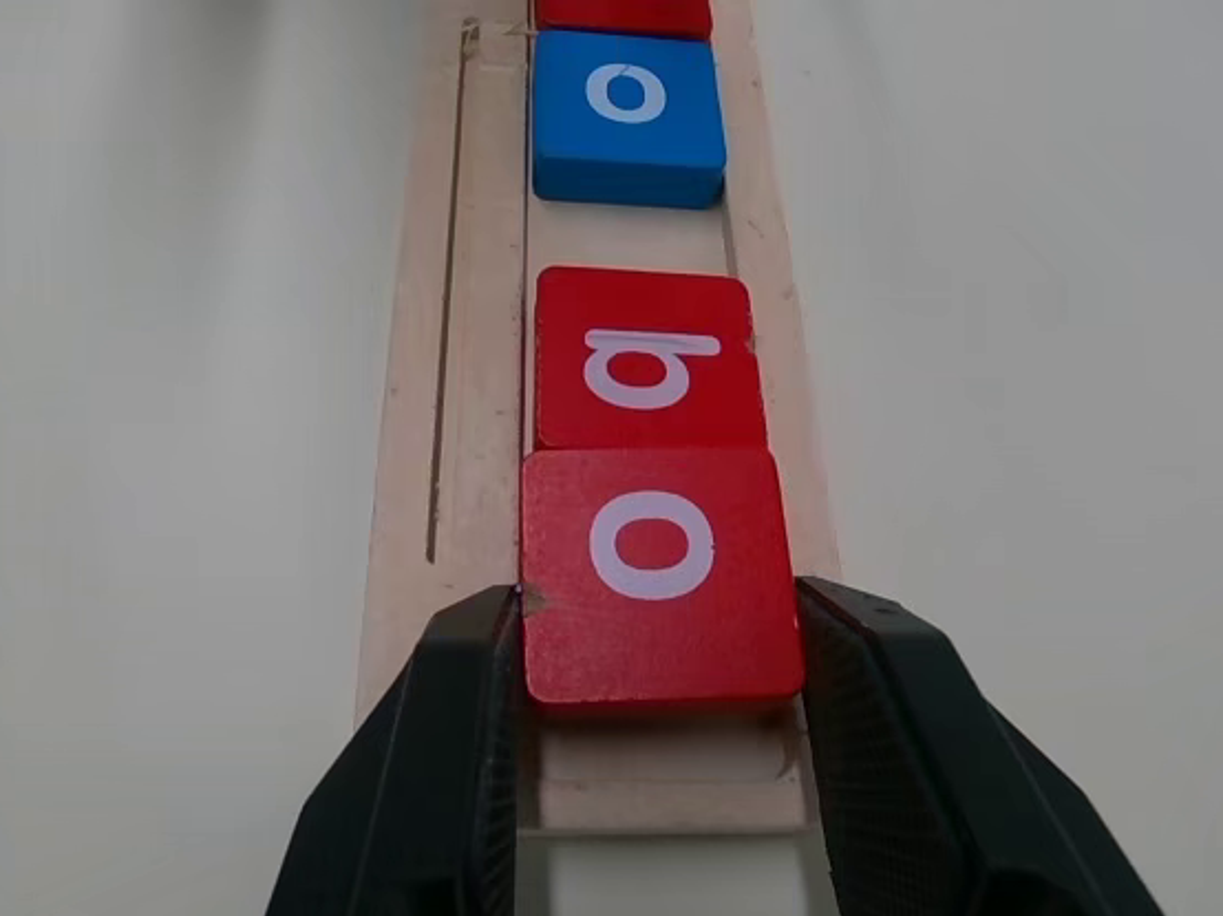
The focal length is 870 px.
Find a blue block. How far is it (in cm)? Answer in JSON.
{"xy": [628, 120], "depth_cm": 14.5}
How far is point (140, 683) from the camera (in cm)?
11.1
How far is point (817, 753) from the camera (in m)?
0.092
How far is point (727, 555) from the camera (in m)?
0.099
